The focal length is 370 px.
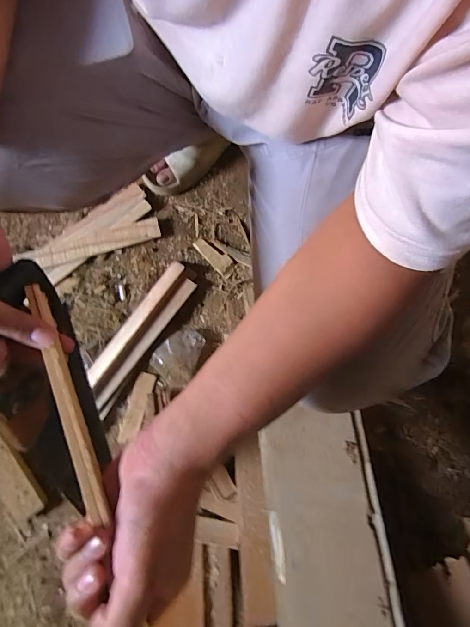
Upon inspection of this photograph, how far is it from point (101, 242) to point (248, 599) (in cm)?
60.7

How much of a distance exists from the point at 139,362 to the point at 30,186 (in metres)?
0.365

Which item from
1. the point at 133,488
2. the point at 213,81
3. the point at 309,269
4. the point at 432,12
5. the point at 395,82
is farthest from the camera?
the point at 213,81

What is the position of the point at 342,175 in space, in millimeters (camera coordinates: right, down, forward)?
(104, -133, 346)

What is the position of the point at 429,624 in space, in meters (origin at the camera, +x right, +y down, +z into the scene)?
(0.270, 0.425, 0.526)

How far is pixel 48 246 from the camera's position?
0.715 meters

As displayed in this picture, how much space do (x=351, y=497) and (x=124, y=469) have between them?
304mm

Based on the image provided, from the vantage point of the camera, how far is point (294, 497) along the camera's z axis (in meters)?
0.469

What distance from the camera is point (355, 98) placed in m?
0.252

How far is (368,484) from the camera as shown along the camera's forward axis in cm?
45.9

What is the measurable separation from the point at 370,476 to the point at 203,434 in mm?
287

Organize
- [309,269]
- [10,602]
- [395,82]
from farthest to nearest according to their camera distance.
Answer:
[10,602] → [309,269] → [395,82]

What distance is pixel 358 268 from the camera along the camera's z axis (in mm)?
275

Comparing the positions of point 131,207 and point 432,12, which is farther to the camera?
point 131,207

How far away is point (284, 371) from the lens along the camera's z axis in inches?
11.15

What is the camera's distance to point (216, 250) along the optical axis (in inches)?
27.90

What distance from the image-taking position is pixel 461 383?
2.206 ft

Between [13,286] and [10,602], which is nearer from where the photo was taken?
[13,286]

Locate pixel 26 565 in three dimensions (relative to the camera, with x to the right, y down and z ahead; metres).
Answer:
(-0.340, 0.411, 0.651)

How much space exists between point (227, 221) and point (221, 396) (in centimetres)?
50.6

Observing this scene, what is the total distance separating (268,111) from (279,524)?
0.454 meters

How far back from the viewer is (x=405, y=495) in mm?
630

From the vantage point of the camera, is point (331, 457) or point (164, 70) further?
point (331, 457)
